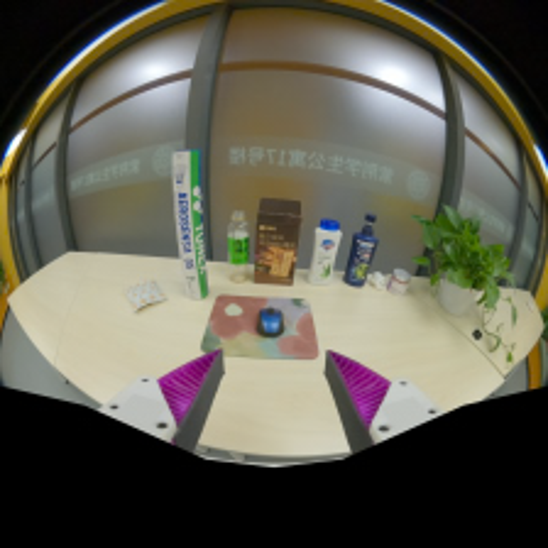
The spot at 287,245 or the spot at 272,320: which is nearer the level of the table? spot at 272,320
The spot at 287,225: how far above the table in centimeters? 19.1
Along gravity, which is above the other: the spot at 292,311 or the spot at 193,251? spot at 193,251
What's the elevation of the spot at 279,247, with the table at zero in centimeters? 12.8
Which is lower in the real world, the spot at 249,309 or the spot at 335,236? spot at 249,309
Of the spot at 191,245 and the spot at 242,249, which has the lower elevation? spot at 242,249
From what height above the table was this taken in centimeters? 36.8
